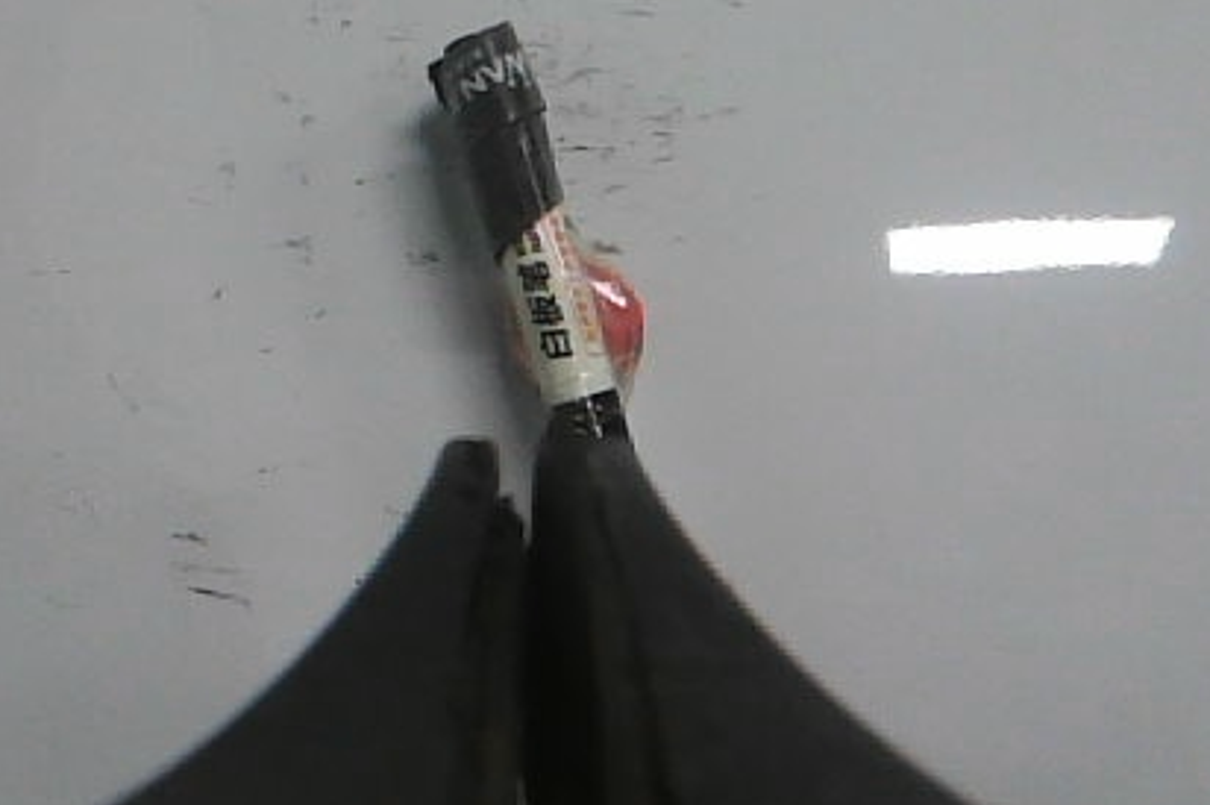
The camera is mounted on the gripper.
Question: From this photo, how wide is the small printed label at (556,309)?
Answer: 1.6cm

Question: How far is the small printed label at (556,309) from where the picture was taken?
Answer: 29.5cm

